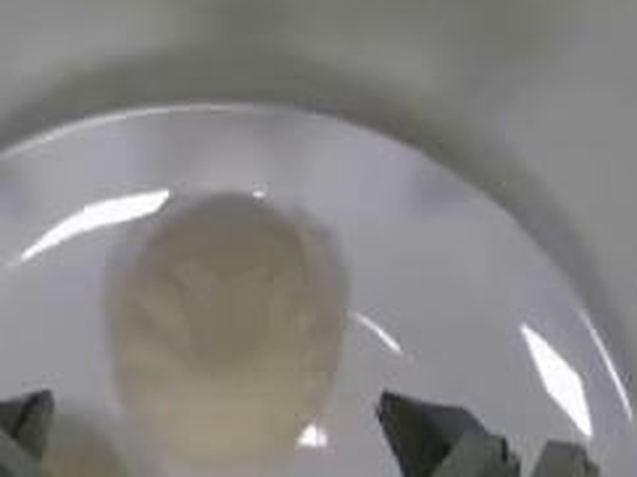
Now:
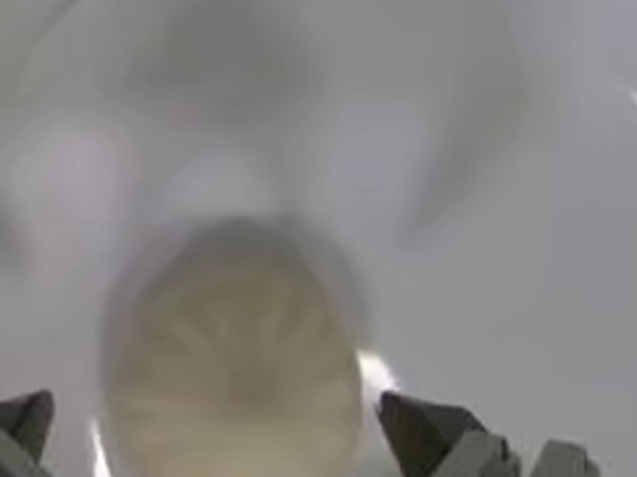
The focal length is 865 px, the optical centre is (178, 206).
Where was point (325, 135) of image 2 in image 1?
[136, 336]
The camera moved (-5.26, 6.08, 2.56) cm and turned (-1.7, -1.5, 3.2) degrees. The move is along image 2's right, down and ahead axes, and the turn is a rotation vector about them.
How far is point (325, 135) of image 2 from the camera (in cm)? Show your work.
Same point in image 1: (136, 336)
Lens distortion: small
Corrected for the turn = (136, 336) rotated by (1.7, 1.5, -3.2) degrees = (165, 311)
Parallax in y = 311 - 135 = 176 px
Pixels from centre = 311 - 206 = 105 px
Depth = (focal length × move down - pixels from centre × move ahead) / parallax = (865 × 6.08 - 105 × 2.56) / 176 = (5259.2 - 268.8) / 176 = 4990.4 / 176 = 28.4 cm
